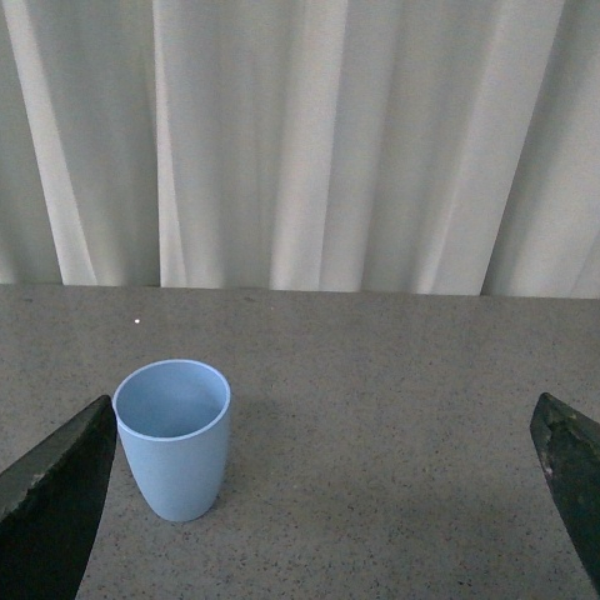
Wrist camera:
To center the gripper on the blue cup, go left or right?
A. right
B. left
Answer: B.
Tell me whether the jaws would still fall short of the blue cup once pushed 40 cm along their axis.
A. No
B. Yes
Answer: A.
